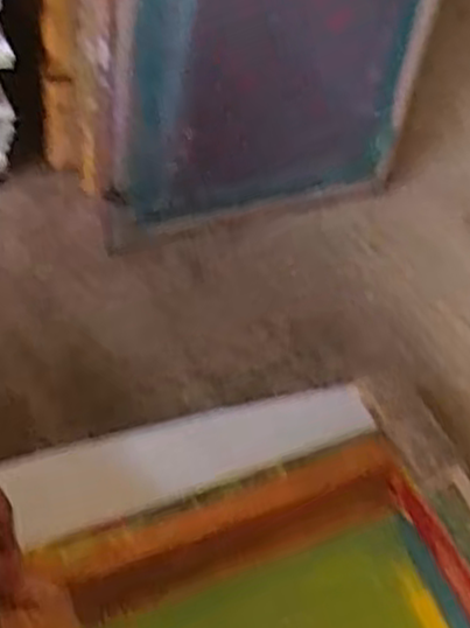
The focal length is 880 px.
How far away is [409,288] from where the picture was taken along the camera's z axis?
89.4 cm

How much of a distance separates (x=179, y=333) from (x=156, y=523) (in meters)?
0.230

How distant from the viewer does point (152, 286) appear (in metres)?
0.843

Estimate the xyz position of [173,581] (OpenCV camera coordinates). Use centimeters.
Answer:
(-4.2, 18.1, 61.8)

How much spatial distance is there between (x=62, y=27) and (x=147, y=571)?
1.642 ft

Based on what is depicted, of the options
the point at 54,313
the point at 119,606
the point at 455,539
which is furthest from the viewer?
the point at 54,313

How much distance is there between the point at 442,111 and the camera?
3.414 ft

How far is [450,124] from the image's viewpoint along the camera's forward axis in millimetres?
1038

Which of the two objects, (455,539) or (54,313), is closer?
(455,539)

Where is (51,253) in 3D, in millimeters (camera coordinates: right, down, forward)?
(-176, -59, 847)

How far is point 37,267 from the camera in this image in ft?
2.744

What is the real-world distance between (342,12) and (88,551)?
524 mm

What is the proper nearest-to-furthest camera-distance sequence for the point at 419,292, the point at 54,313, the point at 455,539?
the point at 455,539
the point at 54,313
the point at 419,292

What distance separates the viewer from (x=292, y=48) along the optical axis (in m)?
0.823

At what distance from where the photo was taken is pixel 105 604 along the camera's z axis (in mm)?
600

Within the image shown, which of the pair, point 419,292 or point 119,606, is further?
point 419,292

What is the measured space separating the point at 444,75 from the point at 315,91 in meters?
0.272

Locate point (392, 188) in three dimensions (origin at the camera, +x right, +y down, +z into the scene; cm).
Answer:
(17.5, -14.0, 97.0)

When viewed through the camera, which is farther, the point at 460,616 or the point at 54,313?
the point at 54,313

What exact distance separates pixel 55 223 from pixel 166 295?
139 millimetres

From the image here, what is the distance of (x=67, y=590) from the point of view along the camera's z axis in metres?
0.591

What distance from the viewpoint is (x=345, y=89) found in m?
0.885

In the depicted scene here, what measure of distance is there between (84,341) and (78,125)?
0.229 metres
